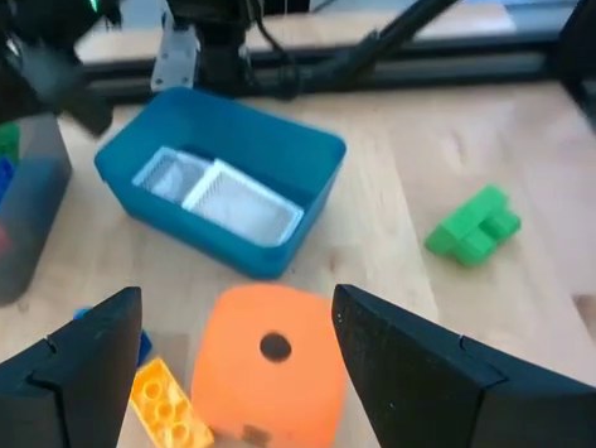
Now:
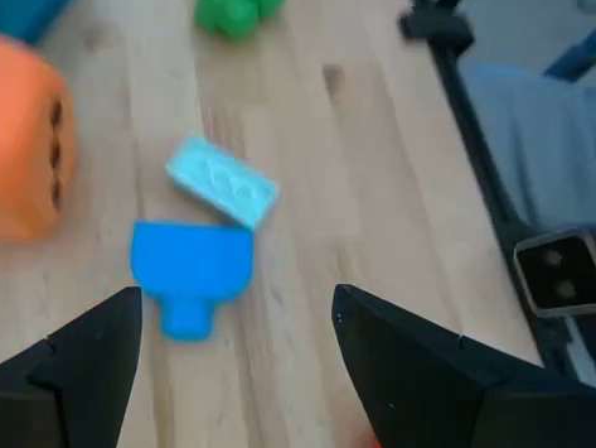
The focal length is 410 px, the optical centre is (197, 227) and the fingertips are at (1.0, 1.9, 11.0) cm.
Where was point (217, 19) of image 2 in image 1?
[452, 249]
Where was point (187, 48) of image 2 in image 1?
[421, 271]
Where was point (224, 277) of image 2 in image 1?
out of view
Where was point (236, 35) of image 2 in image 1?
[472, 263]
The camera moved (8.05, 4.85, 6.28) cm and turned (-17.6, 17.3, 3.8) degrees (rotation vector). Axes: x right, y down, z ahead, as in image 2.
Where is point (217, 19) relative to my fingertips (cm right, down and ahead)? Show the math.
Match in image 1: (452, 249)
Lens distortion: small
Corrected for the turn = (452, 249) rotated by (17.6, -17.3, -3.8) degrees = (305, 113)
Disparity in y = 113 - 19 = 94 px
Pixels from centre = 113 - 227 = -114 px
Depth = (focal length * move down - pixels from centre * move ahead) / disparity = (410 * 4.85 - (-114) * 6.28) / 94 = (1988.5 - (-715.92)) / 94 = 2704.42 / 94 = 28.8 cm
Right of the camera = (x - centre x) * depth / focal length = (217 - 197) * 28.8 / 410 = 1.4 cm
Down from the camera = (y - centre y) * depth / focal length = (19 - 227) * 28.8 / 410 = -14.6 cm
From the fingertips = (right, down, depth) - fingertips = (1.4, -14.6, 28.8) - (1.0, 1.9, 11.0) = (0.4, -16.5, 17.8) cm
Between the fingers? no
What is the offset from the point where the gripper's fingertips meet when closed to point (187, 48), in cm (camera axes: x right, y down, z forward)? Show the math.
Match in image 1: (421, 271)
Lens distortion: small
Corrected for the turn = (421, 271) rotated by (17.6, -17.3, -3.8) degrees = (279, 135)
Disparity in x = 279 - 187 = 92 px
Pixels from centre = 279 - 197 = 82 px
Depth = (focal length * move right - pixels from centre * move ahead) / disparity = (410 * 8.05 - 82 * 6.28) / 92 = (3300.5 - 514.96) / 92 = 2785.54 / 92 = 30.3 cm
Right of the camera = (x - centre x) * depth / focal length = (187 - 197) * 30.3 / 410 = -0.7 cm
Down from the camera = (y - centre y) * depth / focal length = (48 - 227) * 30.3 / 410 = -13.2 cm
From the fingertips = (right, down, depth) - fingertips = (-0.7, -13.2, 30.3) - (1.0, 1.9, 11.0) = (-1.7, -15.1, 19.3) cm
Between the fingers? no
